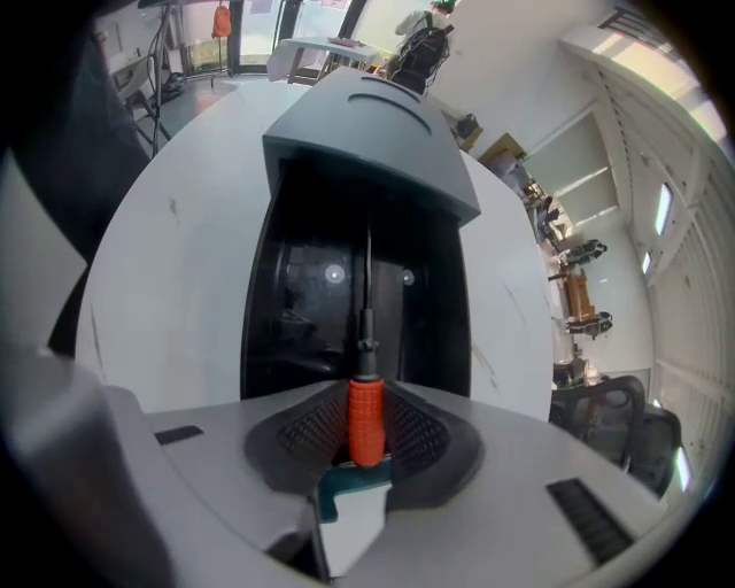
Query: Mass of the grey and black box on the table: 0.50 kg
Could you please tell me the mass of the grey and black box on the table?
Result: 0.50 kg
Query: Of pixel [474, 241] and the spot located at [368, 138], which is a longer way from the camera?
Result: Pixel [474, 241] is the more distant one.
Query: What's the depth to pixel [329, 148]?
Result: That's 88 mm.
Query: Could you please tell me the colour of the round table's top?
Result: The table top is white.
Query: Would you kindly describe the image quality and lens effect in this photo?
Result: Wide fisheye view with dark corners, slightly soft
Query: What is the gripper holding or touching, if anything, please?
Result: The handle of a screwdriver-like tool
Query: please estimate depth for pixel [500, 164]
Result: It's 1970 mm away.
